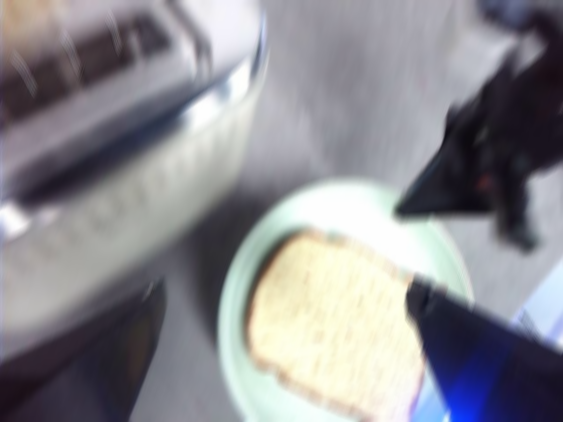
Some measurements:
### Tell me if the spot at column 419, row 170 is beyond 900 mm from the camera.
Nope.

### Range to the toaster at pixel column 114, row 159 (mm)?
201

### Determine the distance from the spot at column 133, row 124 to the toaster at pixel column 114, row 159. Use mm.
21

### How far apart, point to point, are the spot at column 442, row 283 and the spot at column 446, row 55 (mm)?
307

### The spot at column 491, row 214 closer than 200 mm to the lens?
Nope.

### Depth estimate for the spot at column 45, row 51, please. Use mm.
215

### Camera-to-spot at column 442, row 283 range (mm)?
391

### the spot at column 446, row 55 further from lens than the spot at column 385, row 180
Yep.

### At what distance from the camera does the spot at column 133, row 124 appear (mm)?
207

